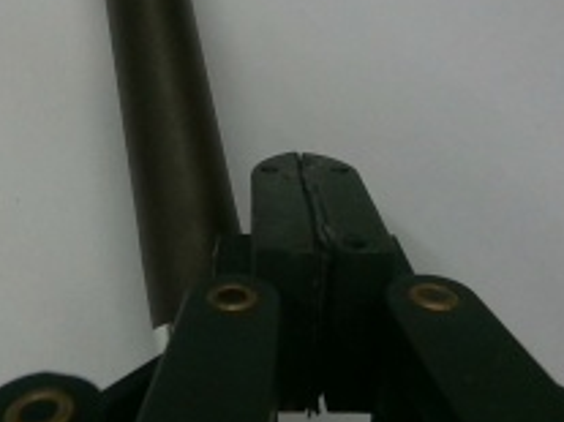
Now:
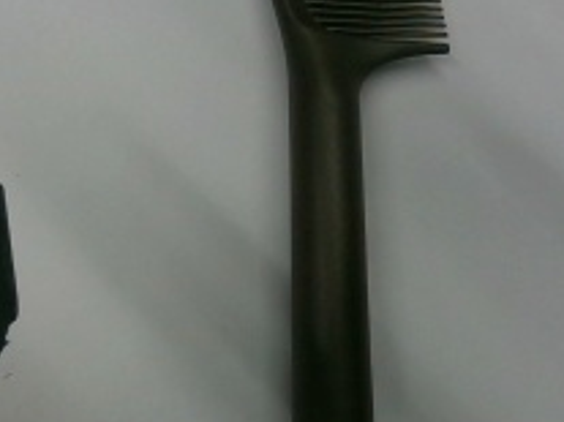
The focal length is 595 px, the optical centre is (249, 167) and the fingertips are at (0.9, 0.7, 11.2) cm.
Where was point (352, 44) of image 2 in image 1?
out of view
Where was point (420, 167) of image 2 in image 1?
[252, 15]
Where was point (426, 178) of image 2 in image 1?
[259, 25]
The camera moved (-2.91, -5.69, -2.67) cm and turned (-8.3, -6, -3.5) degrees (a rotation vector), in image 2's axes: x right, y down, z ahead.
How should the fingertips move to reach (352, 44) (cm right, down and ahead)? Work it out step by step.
Match in image 1: out of view, so can't triangulate
Estimated depth ≈ 15.7 cm
Right of the camera = (x − centre x) × depth / focal length = (352 − 249) × 15.7 / 595 = 2.7 cm
Down from the camera = (y − centre y) × depth / focal length = (44 − 167) × 15.7 / 595 = -3.2 cm
From the fingertips = (right, down, depth) − fingertips = (2.7, -3.2, 15.7) − (0.9, 0.7, 11.2) = (1.8, -3.9, 4.5) cm
If I closed now, would that point be between the fingertips? no
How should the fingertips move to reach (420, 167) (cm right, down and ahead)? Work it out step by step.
Match in image 1: (252, 15)
Lens distortion: small
Corrected for the turn = (252, 15) rotated by (8.3, 6, 3.5) degrees = (329, -80)
Disparity in y = -80 − 167 = -247 px
Pixels from centre = -80 − 167 = -247 px
Depth = (focal length × move down − pixels from centre × move ahead) / disparity = (595 × (-5.69) − (-247) × (-2.67)) / (-247) = (-3385.55 − 659.49) / (-247) = -4045.04 / (-247) = 16.4 cm
Right of the camera = (x − centre x) × depth / focal length = (420 − 249) × 16.4 / 595 = 4.7 cm
Down from the camera = (y − centre y) × depth / focal length = (167 − 167) × 16.4 / 595 = 0.0 cm
From the fingertips = (right, down, depth) − fingertips = (4.7, 0.0, 16.4) − (0.9, 0.7, 11.2) = (3.8, -0.7, 5.2) cm
If I closed now, would that point be between the fingertips? no
